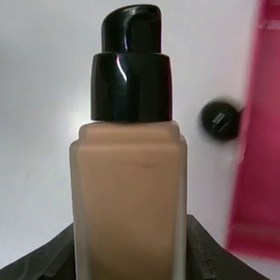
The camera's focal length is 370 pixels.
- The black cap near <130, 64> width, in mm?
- 23 millimeters.
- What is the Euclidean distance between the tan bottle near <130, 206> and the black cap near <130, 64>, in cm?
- 3.9 centimeters.
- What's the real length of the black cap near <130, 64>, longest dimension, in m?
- 0.033 meters.
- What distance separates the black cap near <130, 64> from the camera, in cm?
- 10.4 centimeters.
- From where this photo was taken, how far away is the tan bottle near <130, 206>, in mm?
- 103 millimeters.
